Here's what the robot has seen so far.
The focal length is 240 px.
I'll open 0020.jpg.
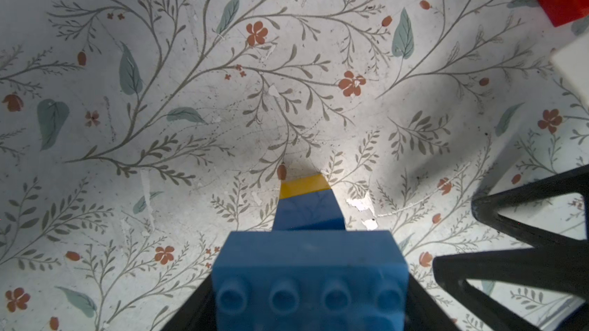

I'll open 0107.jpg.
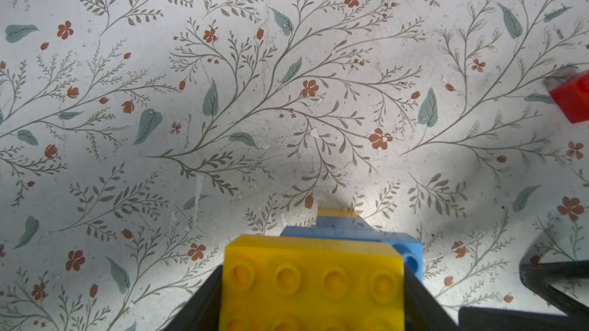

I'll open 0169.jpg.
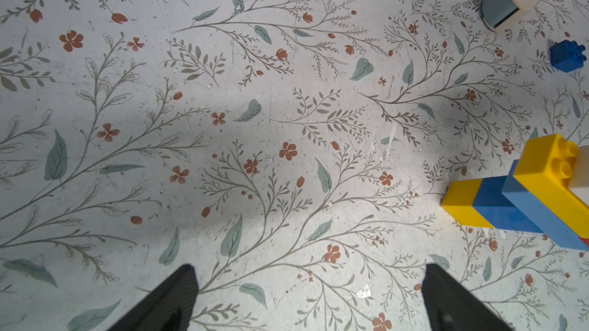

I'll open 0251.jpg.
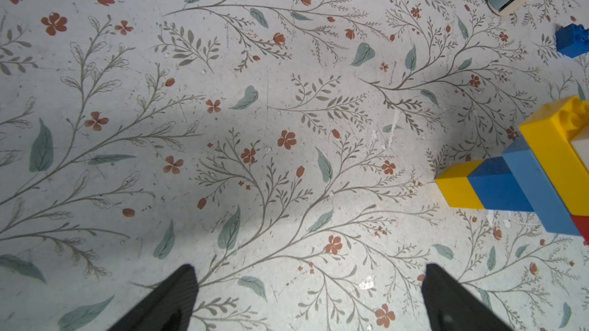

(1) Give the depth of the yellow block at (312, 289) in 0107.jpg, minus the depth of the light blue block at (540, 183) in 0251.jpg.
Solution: -0.081 metres
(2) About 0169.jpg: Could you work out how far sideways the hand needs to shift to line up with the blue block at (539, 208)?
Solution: 0.165 metres to the right
